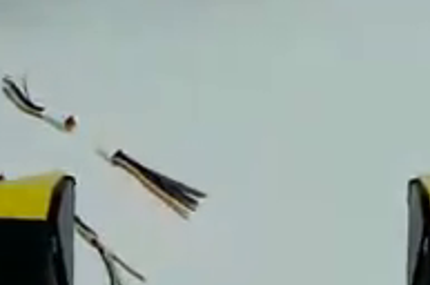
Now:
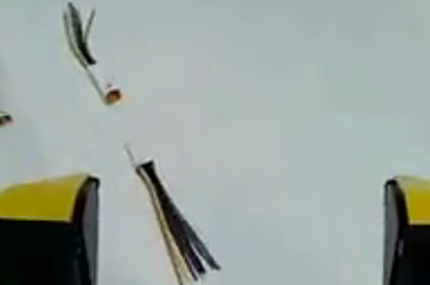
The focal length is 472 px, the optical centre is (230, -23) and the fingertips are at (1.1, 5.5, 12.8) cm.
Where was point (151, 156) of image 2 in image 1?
[117, 147]
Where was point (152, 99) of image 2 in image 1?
[100, 113]
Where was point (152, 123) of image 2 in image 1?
[112, 127]
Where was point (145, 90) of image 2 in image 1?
[96, 111]
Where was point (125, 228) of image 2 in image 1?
[113, 213]
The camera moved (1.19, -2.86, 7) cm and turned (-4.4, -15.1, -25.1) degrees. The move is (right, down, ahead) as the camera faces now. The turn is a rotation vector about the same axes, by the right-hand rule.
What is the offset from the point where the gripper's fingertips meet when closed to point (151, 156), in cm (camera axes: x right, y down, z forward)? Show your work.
Same point in image 1: (117, 147)
Lens distortion: large, but it has little effect on this depth
With the camera's turn undone = (117, 147) rotated by (4.4, 15.1, 25.1) degrees = (191, 68)
Disparity in y = 68 - 156 = -88 px
Pixels from centre = 68 - (-23) = 91 px
Depth = (focal length * move down - pixels from centre * move ahead) / disparity = (472 * (-2.86) - 91 * 7) / (-88) = (-1349.92 - 637) / (-88) = -1986.92 / (-88) = 22.6 cm
Right of the camera ≈ -4.1 cm
Down from the camera ≈ 9.1 cm
Offset = (right, down, depth) - fingertips = (-4.1, 9.1, 22.6) - (1.1, 5.5, 12.8) = (-5.2, 3.6, 9.8) cm
Between the fingers? no
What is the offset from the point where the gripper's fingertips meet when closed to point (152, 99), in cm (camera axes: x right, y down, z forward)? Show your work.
Same point in image 1: (100, 113)
Lens distortion: large, but it has little effect on this depth
With the camera's turn undone = (100, 113) rotated by (4.4, 15.1, 25.1) degrees = (190, 32)
Disparity in y = 32 - 99 = -67 px
Pixels from centre = 32 - (-23) = 55 px
Depth = (focal length * move down - pixels from centre * move ahead) / disparity = (472 * (-2.86) - 55 * 7) / (-67) = (-1349.92 - 385) / (-67) = -1734.92 / (-67) = 25.9 cm
Right of the camera ≈ -4.5 cm
Down from the camera ≈ 6.9 cm
Offset = (right, down, depth) - fingertips = (-4.5, 6.9, 25.9) - (1.1, 5.5, 12.8) = (-5.6, 1.4, 13.1) cm
Between the fingers? no
